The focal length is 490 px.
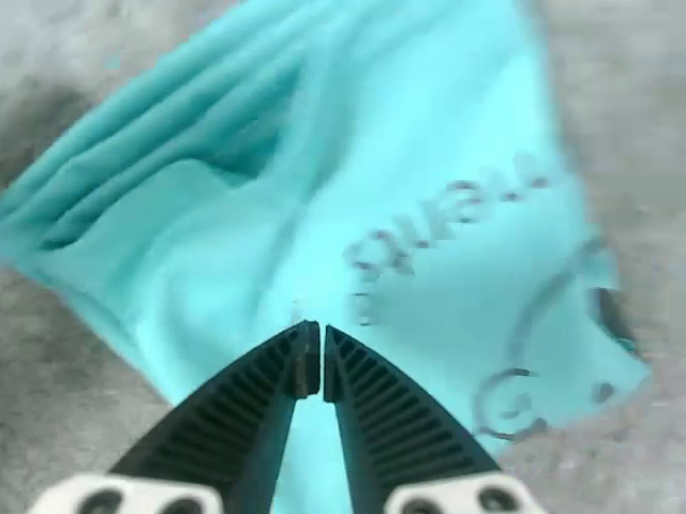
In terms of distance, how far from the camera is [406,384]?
10.4 cm

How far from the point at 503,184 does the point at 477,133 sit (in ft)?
0.063

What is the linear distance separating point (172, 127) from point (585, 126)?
136 mm

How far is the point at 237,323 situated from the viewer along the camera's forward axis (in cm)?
16.1

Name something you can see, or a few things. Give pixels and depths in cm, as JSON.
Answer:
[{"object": "teal shirt", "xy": [407, 193], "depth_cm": 15.5}]

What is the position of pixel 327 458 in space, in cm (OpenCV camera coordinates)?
(-0.4, 7.5, 17.6)

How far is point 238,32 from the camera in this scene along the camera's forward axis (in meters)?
0.149

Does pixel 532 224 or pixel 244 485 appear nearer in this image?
pixel 244 485

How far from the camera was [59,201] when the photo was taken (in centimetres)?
15.8

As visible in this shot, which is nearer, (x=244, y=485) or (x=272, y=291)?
(x=244, y=485)

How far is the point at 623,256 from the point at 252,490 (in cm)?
16.0

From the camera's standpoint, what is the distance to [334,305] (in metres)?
0.160

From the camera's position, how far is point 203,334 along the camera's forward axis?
16.0cm

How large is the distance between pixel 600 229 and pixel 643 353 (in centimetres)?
6.0

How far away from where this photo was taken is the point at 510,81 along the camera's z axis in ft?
0.507

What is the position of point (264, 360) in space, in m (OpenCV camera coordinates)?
(-0.017, 0.025, 0.113)

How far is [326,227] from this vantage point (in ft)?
0.516
